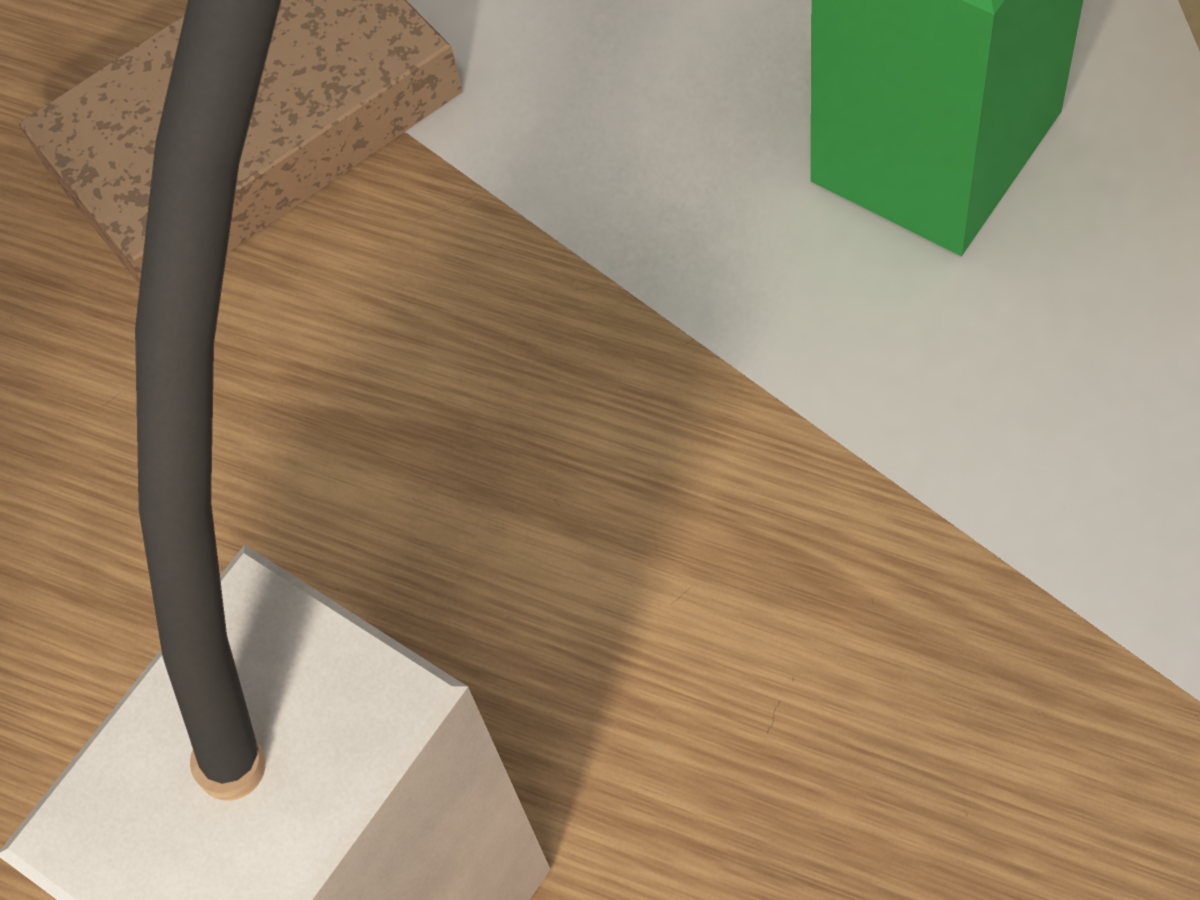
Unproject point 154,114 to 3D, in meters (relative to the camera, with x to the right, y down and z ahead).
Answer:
(-0.133, -0.100, 0.584)

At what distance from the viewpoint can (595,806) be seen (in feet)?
1.646

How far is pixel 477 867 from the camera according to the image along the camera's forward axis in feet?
1.433

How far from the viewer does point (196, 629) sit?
12.62 inches

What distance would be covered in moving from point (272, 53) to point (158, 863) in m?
0.302

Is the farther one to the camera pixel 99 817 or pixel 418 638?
pixel 418 638

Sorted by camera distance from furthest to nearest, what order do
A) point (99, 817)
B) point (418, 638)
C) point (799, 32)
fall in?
point (799, 32)
point (418, 638)
point (99, 817)

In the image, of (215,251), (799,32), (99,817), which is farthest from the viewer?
(799,32)

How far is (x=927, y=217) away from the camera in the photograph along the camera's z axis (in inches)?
21.87

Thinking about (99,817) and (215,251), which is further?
(99,817)

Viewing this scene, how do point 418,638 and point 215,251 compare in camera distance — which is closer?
point 215,251

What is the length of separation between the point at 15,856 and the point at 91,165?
270 millimetres

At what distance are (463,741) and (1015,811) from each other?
0.171 metres

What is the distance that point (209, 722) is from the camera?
0.343 m

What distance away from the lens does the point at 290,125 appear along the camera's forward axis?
0.577 meters

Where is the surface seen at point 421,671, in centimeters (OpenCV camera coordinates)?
(-3.4, 4.2, 37.2)

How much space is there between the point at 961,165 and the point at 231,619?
0.247 metres

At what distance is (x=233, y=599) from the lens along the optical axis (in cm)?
38.3

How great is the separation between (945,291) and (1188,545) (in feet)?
0.327

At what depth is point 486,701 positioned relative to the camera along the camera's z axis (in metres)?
0.517

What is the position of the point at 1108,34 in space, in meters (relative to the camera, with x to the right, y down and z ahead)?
(0.154, -0.126, 0.594)

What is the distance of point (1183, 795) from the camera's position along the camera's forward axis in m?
0.489

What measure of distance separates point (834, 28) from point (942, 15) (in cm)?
3.9
